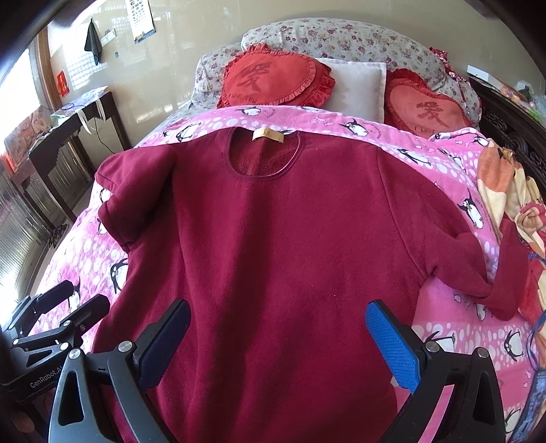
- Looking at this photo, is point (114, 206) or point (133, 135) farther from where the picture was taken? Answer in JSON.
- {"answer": "point (133, 135)"}
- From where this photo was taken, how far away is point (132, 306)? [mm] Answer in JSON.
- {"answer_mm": 192}
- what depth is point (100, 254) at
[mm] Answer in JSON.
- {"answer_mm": 242}
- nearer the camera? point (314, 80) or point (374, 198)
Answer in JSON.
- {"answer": "point (374, 198)"}
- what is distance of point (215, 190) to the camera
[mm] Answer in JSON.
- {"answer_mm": 244}
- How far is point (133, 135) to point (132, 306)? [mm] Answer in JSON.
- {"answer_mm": 1745}
